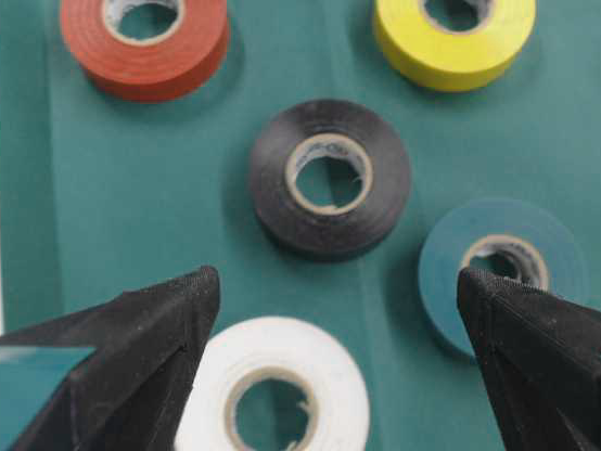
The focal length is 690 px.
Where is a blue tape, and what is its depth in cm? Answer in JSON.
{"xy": [484, 217], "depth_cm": 29.4}
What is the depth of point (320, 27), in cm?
33.5
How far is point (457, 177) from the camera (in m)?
0.318
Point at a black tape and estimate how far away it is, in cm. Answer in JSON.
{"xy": [344, 235], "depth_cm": 28.9}
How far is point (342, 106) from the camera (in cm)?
30.3
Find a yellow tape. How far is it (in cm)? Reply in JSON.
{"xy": [445, 60], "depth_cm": 31.1}
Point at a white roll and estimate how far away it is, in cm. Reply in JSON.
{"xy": [259, 349], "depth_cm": 27.5}
